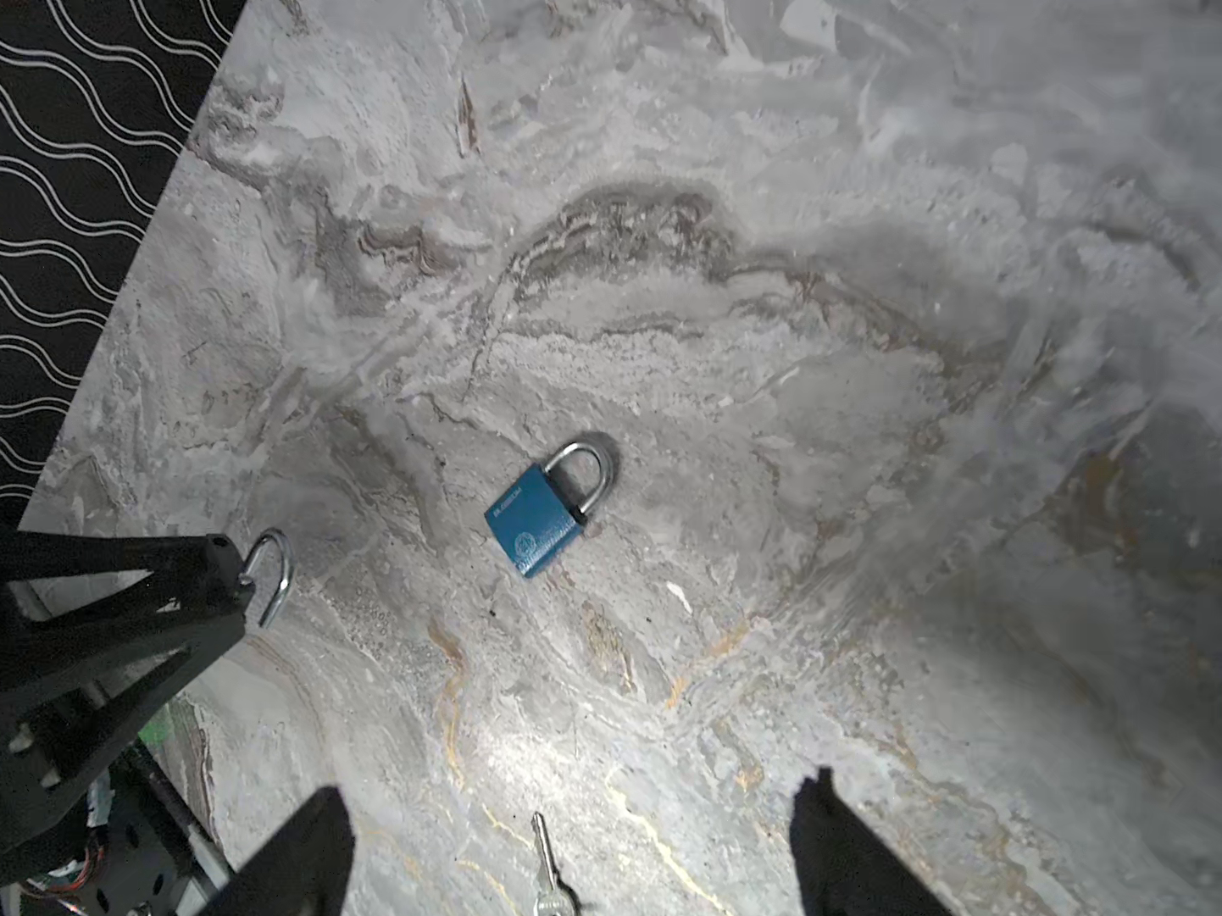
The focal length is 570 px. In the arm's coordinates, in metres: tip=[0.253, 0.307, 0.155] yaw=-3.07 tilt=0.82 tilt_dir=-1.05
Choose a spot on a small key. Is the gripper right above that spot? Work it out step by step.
Small key: at (557, 905)
Going straight down, the gripper lands at: (721, 719)
Gap right in the picture ≈ -0.071 m
Gap up in the picture ≈ -0.069 m
Picture right, in the arm's axes = (cos(yaw), sin(yaw)) = (cos(-3.07), sin(-3.07)) = (-0.997, -0.072)
Picture up, in the arm's axes = (-sin(yaw), cos(yaw)) = (0.072, -0.997)
Move = gap right · picture right + gap up · picture up = -0.071 · (-0.997, -0.072) + (-0.069) · (0.072, -0.997) = (0.066, 0.074) m
Goal = tip + move = (0.253, 0.307) + (0.066, 0.074) = (0.319, 0.381) m
Length of the move = √(0.066² + 0.074²) = 0.099 m
Lined up (within 0.02 m)? 0.099 ≥ 0.02, so no
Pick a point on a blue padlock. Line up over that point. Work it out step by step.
Blue padlock: at (534, 524)
Going straight down, the gripper lands at: (721, 719)
Gap right in the picture ≈ -0.074 m
Gap up in the picture ≈ 0.076 m
Picture right, in the arm's axes = (cos(yaw), sin(yaw)) = (cos(-3.07), sin(-3.07)) = (-0.997, -0.072)
Picture up, in the arm's axes = (-sin(yaw), cos(yaw)) = (0.072, -0.997)
Move = gap right · picture right + gap up · picture up = -0.074 · (-0.997, -0.072) + 0.076 · (0.072, -0.997) = (0.079, -0.070) m
Goal = tip + move = (0.253, 0.307) + (0.079, -0.070) = (0.332, 0.237) m
Length of the move = √(0.079² + (-0.070)²) = 0.106 m
Lined up before moving (within 0.02 m)? 0.106 ≥ 0.02, so no
